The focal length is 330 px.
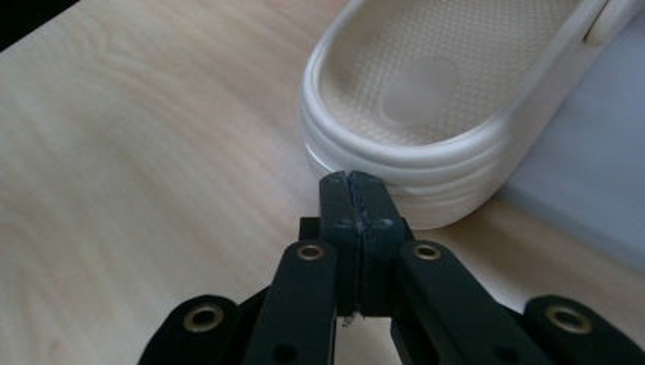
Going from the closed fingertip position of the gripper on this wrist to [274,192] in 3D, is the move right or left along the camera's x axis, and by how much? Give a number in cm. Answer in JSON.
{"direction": "left", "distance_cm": 3.2}

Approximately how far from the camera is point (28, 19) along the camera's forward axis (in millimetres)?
292

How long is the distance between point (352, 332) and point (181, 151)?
136mm

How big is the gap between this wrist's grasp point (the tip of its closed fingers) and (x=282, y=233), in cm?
5.4

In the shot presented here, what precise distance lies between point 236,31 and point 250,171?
0.120m

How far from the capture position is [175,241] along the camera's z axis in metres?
0.164

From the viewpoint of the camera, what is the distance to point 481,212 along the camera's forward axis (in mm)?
144

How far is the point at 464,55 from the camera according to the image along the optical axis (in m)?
0.146

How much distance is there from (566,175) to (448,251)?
98mm

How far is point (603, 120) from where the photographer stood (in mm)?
144

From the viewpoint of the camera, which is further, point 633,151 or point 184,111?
point 184,111

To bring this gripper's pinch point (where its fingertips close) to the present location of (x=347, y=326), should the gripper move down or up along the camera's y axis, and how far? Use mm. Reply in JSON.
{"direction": "down", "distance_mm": 46}

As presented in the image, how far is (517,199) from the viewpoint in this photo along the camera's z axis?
0.463 ft

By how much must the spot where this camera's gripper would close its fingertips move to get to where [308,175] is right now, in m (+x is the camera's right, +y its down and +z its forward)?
(-0.016, -0.012, 0.056)

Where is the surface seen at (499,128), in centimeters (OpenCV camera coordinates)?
(5.0, -1.5, 9.1)

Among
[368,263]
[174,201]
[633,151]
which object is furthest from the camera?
[174,201]

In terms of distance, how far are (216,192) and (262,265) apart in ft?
0.160

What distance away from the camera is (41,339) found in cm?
15.3

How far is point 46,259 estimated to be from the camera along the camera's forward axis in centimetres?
17.3

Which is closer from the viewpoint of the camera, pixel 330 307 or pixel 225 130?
pixel 330 307

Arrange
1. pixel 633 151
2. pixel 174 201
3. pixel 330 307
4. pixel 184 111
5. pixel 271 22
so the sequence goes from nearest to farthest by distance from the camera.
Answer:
pixel 330 307 → pixel 633 151 → pixel 174 201 → pixel 184 111 → pixel 271 22

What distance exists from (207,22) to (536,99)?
0.760 feet

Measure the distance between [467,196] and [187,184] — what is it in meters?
0.140

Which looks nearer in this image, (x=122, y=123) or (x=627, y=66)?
(x=627, y=66)

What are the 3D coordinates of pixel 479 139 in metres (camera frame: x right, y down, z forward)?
(0.044, -0.012, 0.091)

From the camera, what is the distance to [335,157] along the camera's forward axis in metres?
0.115

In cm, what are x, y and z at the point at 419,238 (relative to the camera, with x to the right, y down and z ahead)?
(4.0, 2.2, 13.4)
